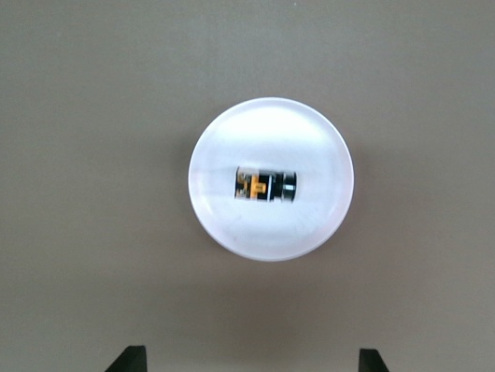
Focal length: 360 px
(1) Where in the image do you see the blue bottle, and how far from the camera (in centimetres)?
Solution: Not visible
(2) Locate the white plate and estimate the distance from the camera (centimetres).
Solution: 220,224, 43.2 centimeters
